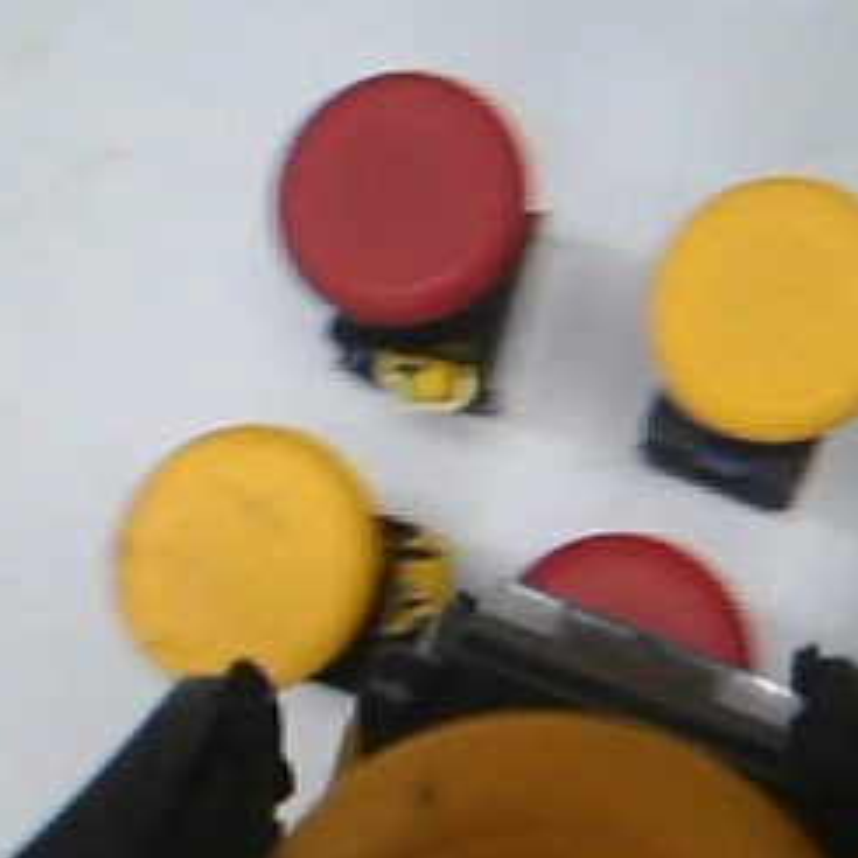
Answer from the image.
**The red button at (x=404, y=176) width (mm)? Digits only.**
36

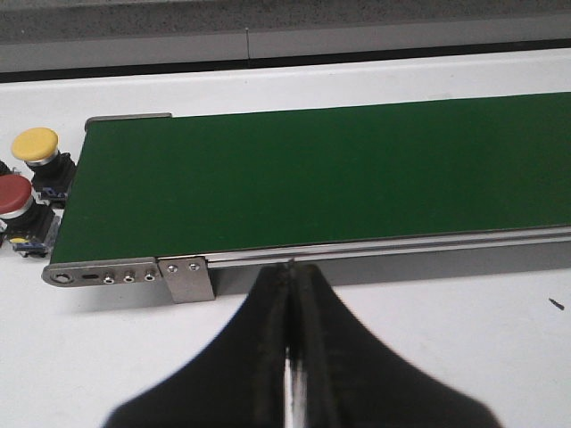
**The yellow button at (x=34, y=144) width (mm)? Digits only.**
37

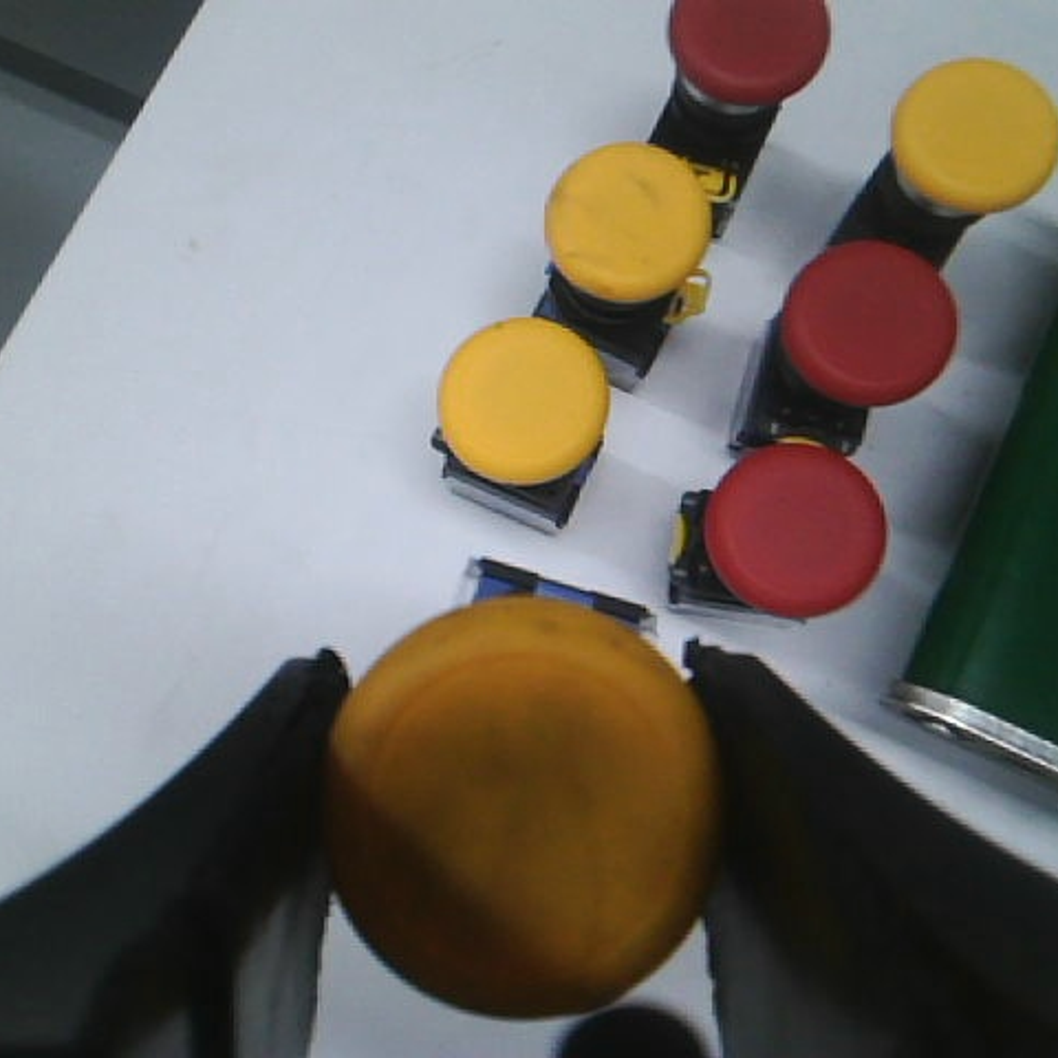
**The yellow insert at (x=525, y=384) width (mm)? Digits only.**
37

